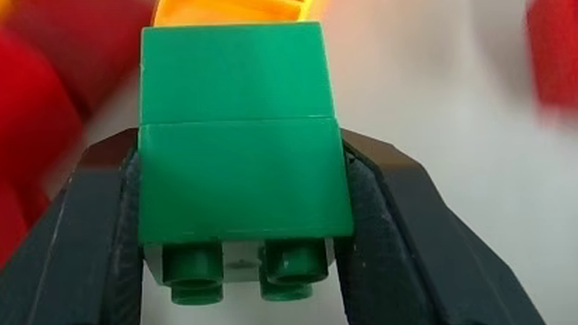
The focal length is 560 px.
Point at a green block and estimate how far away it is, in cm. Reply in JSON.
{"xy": [246, 72], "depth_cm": 9.4}
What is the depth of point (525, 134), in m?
0.13
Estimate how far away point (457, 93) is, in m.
0.14
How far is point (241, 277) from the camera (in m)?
0.10
